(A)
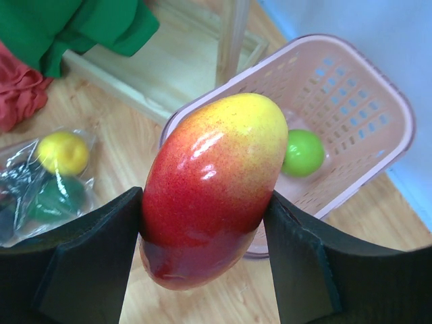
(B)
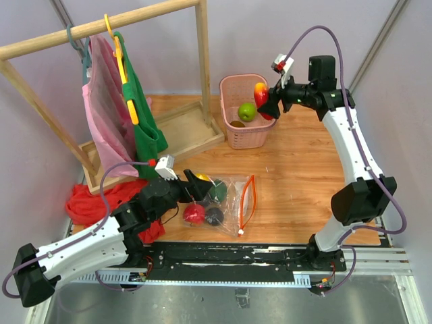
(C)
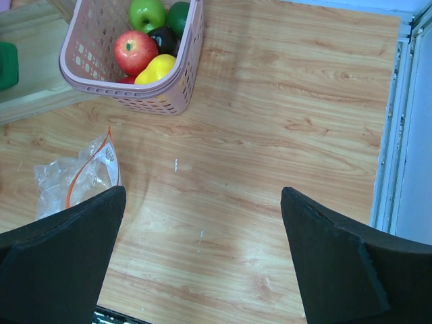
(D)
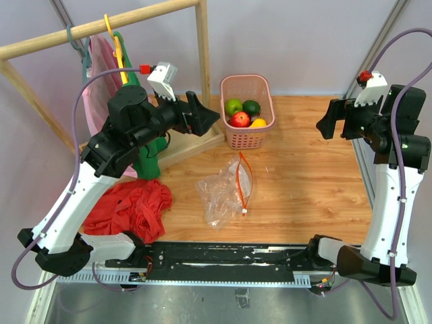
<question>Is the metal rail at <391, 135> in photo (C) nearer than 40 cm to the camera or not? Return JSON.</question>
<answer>{"estimate": false}</answer>
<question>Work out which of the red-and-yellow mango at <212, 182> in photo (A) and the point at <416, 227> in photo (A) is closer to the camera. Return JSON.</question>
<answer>{"estimate": "red-and-yellow mango at <212, 182> in photo (A)"}</answer>
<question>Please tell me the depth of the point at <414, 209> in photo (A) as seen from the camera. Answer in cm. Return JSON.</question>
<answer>{"estimate_cm": 47.7}</answer>
